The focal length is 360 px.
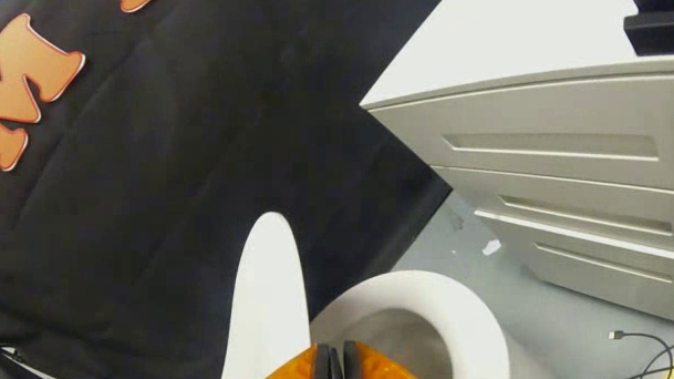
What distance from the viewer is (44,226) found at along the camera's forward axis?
2.389 ft

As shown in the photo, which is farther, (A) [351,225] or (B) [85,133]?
(A) [351,225]

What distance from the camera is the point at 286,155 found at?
38.18 inches

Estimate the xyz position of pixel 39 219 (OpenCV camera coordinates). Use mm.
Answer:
(-786, 82, 718)

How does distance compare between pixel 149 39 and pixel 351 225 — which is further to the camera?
pixel 351 225

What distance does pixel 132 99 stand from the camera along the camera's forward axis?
0.78 metres

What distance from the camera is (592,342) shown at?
1.616ft

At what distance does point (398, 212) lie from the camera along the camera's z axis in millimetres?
1153

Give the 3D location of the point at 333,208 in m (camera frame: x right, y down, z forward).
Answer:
(-0.010, 0.065, 1.063)

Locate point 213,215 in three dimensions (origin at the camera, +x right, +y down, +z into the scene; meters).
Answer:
(-0.330, 0.078, 0.925)

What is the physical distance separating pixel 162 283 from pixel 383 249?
700mm

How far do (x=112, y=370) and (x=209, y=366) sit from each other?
368 mm

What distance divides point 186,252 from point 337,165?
1.658 feet

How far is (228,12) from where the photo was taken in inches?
32.41

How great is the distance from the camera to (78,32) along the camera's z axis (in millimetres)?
675

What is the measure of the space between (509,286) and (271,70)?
84.8cm

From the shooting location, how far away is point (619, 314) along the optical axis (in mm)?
492

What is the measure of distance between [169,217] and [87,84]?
0.46 m

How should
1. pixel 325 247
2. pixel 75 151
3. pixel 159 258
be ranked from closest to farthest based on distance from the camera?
pixel 75 151, pixel 159 258, pixel 325 247

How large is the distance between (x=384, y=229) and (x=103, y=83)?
37.76 inches

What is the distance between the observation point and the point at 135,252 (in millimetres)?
853

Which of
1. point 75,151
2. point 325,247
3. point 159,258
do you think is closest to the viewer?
point 75,151

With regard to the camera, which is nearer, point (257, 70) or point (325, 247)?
point (257, 70)
